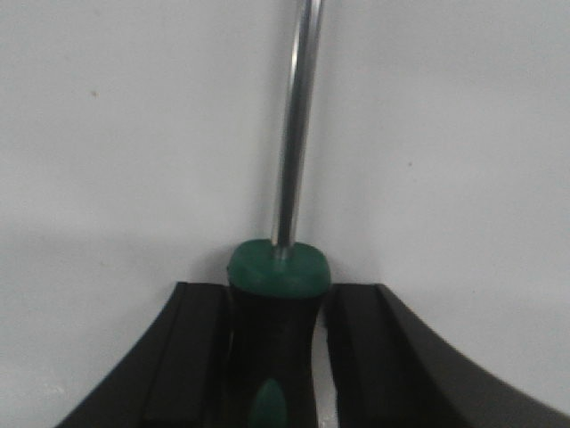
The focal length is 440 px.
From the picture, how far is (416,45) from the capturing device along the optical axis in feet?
0.35

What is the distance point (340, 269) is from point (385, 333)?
1.31 inches

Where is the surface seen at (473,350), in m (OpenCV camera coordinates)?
(0.055, 0.045, 0.130)

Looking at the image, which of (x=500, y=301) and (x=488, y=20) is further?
(x=500, y=301)

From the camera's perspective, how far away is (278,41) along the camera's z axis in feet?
0.35

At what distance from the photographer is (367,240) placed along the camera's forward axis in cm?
12.1

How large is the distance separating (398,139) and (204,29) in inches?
2.18

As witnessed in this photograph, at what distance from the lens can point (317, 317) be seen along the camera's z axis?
113 millimetres

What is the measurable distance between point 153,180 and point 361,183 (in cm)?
5.5

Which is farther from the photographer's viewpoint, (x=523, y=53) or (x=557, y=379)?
(x=557, y=379)

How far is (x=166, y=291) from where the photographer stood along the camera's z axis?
0.416 ft

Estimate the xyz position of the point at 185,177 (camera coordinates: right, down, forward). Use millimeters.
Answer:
(-26, -6, 117)

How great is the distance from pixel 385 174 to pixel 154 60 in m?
0.07

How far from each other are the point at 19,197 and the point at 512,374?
14.9cm

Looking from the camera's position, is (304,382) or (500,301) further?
(500,301)

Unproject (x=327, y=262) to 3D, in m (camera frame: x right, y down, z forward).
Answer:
(0.011, 0.016, 0.112)

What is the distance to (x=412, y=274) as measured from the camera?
12.4 cm

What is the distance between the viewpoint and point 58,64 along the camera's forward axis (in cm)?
11.0

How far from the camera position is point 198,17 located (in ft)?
0.35

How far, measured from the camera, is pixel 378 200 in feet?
0.39

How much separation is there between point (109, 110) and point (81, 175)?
0.02 m
